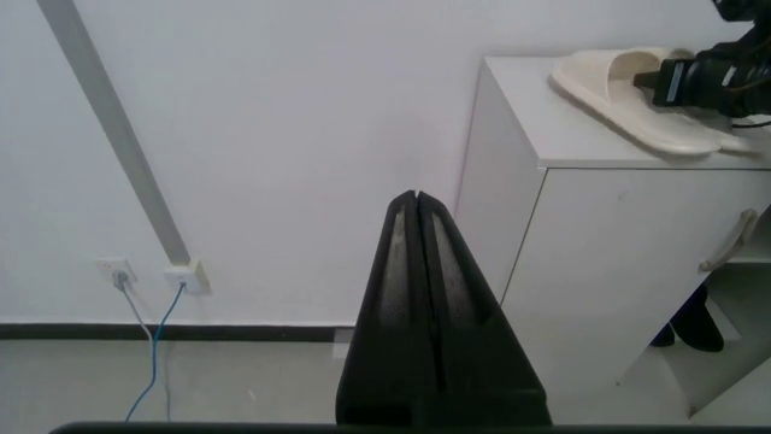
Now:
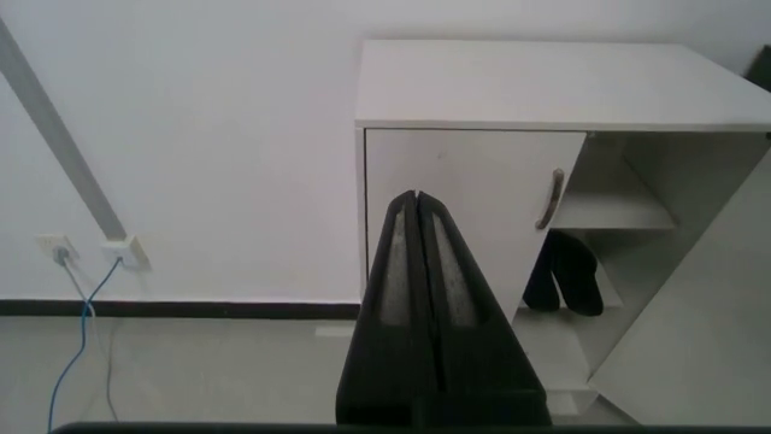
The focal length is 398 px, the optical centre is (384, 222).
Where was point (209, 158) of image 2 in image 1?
[290, 181]
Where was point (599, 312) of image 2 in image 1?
[719, 349]
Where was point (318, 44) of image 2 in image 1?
[428, 60]
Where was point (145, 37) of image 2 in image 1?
[240, 55]
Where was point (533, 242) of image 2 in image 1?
[688, 283]
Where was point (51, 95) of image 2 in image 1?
[131, 117]
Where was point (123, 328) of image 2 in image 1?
[178, 352]
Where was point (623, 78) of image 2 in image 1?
out of view
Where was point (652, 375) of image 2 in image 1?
out of view
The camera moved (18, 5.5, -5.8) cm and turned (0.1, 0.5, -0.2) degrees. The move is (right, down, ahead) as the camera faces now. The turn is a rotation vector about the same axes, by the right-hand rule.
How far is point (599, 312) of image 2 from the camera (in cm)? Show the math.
In image 1: (719, 349)
Lens distortion: small
Without the rotation = (719, 349) rotated by (-0.1, -0.5, 0.2) degrees = (713, 350)
Parallax in x = 713 - 599 = 114 px
Pixels from centre = 713 - 384 = 329 px
Depth = (focal length * move right - pixels from centre * move ahead) / parallax = (398 * 18 - 329 * (-5.8)) / 114 = (7164 - (-1908.2)) / 114 = 9072.2 / 114 = 79.6 cm
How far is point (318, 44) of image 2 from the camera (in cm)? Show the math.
In image 1: (428, 60)
Lens distortion: small
Without the rotation = (428, 60) rotated by (-0.1, -0.5, 0.2) degrees = (425, 61)
Parallax in x = 425 - 318 = 107 px
Pixels from centre = 425 - 384 = 41 px
Depth = (focal length * move right - pixels from centre * move ahead) / parallax = (398 * 18 - 41 * (-5.8)) / 107 = (7164 - (-237.8)) / 107 = 7401.8 / 107 = 69.2 cm
